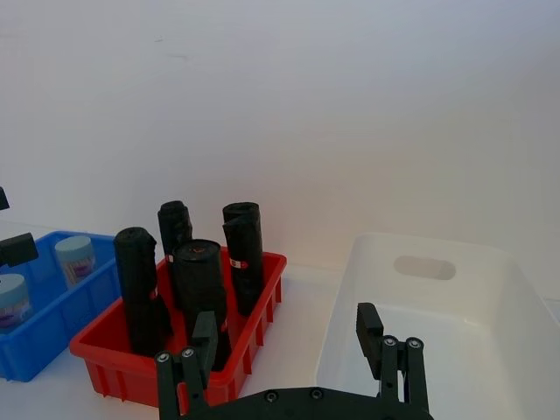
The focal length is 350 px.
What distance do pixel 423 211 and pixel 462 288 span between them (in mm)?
126

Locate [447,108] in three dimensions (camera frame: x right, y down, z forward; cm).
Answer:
(22.8, -13.8, 46.3)

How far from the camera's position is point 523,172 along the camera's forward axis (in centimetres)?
46.5

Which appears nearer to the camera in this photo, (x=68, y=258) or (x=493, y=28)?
(x=493, y=28)

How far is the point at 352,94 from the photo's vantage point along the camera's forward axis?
492 millimetres

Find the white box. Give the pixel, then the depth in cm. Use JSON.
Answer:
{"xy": [437, 298], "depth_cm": 47.2}

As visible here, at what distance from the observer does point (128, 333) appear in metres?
0.41

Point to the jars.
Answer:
(10, 300)

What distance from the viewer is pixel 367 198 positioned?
0.54 m

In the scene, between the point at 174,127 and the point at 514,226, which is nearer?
the point at 514,226

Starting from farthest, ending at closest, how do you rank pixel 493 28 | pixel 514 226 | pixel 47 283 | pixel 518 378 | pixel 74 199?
pixel 74 199
pixel 47 283
pixel 514 226
pixel 493 28
pixel 518 378

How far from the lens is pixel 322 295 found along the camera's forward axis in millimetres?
538

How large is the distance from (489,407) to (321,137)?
0.39 m

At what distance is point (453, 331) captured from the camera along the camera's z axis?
1.471 ft

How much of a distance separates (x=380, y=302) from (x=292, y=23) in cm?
41.7

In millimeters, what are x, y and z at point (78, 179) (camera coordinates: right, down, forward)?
(-410, -62, 700)

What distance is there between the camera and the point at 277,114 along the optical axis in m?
0.53

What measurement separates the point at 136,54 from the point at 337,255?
476 millimetres

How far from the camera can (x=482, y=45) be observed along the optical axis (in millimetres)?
427
